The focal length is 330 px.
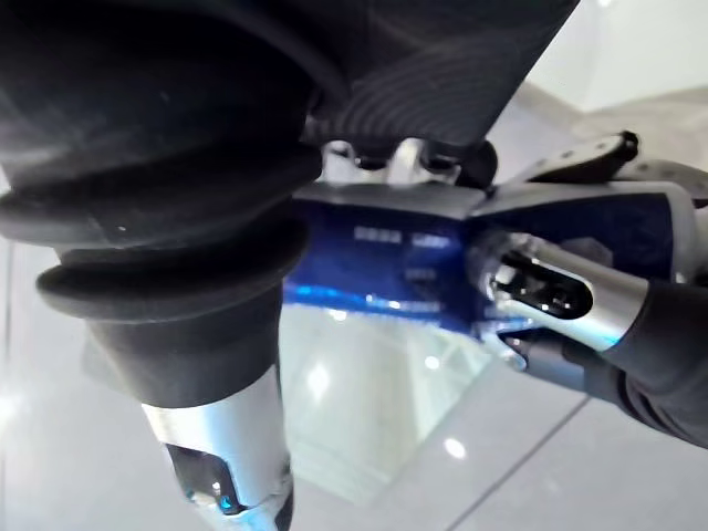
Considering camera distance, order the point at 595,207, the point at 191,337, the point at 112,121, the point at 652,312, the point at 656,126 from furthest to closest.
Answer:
the point at 656,126
the point at 595,207
the point at 652,312
the point at 191,337
the point at 112,121

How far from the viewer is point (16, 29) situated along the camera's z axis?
3.3cm

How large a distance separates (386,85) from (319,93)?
1.4cm

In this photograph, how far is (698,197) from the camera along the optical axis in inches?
6.15

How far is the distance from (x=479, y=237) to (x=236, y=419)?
0.12 m

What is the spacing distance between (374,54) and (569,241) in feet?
0.41

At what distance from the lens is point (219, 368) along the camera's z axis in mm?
66

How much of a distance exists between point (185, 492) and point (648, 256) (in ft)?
0.60

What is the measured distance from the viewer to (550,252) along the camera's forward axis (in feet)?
0.40

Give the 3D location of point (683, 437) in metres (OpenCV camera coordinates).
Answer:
(0.126, 0.060, 0.121)

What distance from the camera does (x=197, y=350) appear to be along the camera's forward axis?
62 mm

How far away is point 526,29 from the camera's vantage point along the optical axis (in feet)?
0.19

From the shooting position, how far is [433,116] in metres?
0.07

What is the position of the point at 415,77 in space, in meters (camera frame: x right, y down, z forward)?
(0.013, -0.038, 0.064)

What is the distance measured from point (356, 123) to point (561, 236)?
0.11m

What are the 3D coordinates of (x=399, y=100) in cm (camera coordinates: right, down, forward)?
(1.1, -3.7, 7.0)

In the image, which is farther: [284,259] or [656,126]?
[656,126]

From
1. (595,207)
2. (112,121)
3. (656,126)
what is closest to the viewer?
(112,121)

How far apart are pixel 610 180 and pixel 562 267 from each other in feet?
0.26

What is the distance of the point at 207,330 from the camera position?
0.198ft

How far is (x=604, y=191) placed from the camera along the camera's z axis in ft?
0.47

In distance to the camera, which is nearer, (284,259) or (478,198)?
(284,259)

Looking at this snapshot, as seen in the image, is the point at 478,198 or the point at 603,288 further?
the point at 478,198
